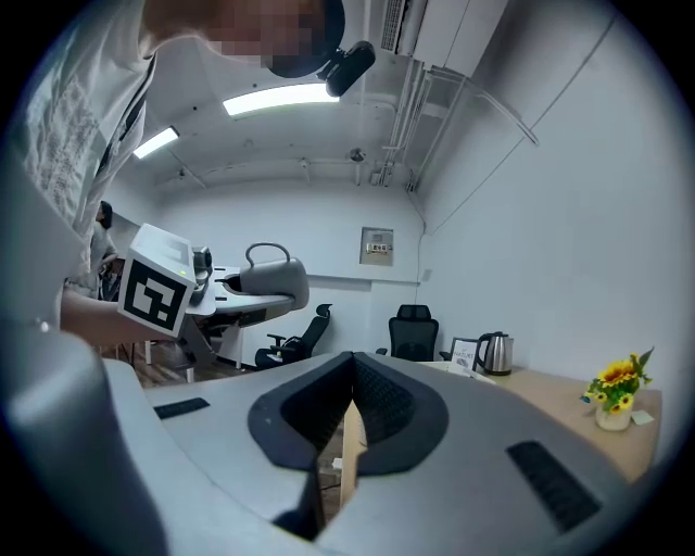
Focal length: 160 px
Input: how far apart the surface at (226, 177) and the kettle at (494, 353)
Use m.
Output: about 4.18 m
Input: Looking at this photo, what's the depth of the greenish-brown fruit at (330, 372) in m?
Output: I can't answer that: there isn't a greenish-brown fruit in the photo.
